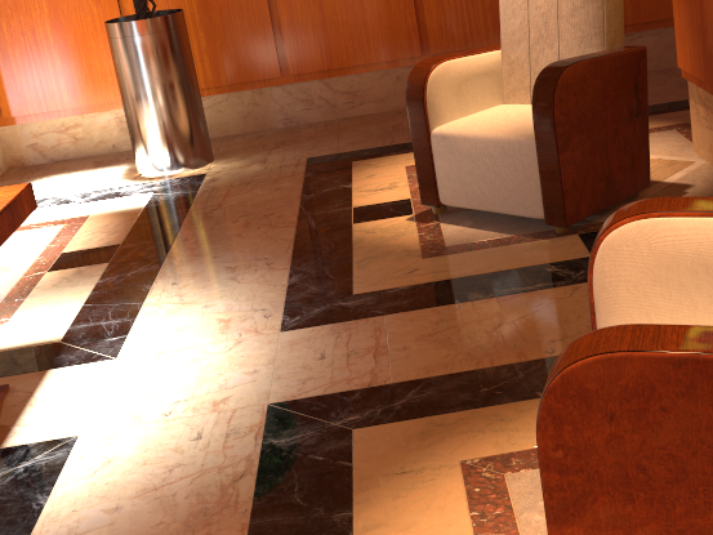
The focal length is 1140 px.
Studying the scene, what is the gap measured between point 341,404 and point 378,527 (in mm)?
626

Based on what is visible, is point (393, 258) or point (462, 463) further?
point (393, 258)

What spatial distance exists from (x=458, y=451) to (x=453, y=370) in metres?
0.45

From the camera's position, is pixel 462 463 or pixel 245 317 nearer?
pixel 462 463

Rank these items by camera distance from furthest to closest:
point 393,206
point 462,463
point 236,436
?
point 393,206, point 236,436, point 462,463

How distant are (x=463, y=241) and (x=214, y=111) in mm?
2829

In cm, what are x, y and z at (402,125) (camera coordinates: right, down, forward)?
(25, -76, 612)

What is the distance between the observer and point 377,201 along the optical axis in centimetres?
479

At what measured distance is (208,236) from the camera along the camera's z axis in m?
4.71

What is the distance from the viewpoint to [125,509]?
2.71m

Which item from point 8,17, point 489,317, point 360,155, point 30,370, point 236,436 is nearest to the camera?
point 236,436

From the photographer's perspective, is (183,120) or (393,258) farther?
(183,120)

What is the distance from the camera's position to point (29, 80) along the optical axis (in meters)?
6.46

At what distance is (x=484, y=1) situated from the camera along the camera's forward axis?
20.7ft

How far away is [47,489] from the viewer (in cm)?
287

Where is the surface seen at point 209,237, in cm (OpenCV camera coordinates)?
(-59, -12, 469)

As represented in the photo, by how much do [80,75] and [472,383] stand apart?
4134 millimetres

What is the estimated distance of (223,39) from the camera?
6.38m

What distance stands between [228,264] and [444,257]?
2.75ft

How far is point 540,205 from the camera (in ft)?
13.1

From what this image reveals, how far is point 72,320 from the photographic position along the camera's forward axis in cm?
402

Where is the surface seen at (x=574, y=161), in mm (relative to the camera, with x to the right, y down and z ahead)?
(756, -367, 3911)

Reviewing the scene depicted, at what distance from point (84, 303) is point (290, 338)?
100cm
